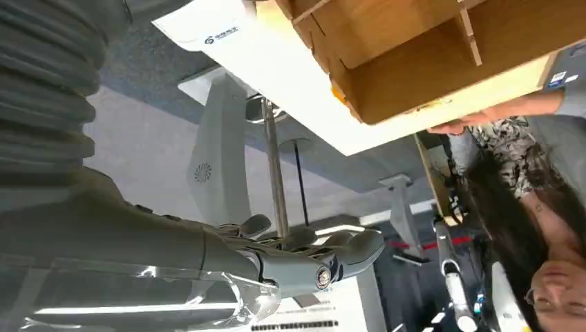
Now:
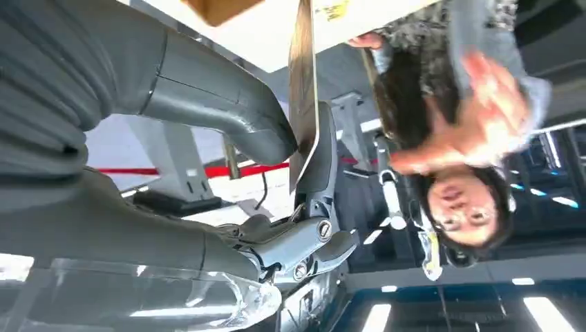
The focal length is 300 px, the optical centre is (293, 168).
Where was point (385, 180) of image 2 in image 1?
[448, 271]
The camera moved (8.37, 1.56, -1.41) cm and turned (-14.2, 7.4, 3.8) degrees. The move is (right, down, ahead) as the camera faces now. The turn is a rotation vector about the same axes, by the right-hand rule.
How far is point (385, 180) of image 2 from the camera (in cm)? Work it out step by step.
In image 1: (448, 271)
Lens distortion: small
Without the rotation = (448, 271) rotated by (14.2, -7.4, -3.8) degrees = (399, 182)
Shift in x = 399 − 385 = 14 px
Pixels from centre = 399 − 293 = 106 px
Depth = (focal length × move right − pixels from centre × move ahead) / shift = (300 × 8.37 − 106 × (-1.41)) / 14 = (2511 − (-149.46)) / 14 = 2660.46 / 14 = 190.0 cm
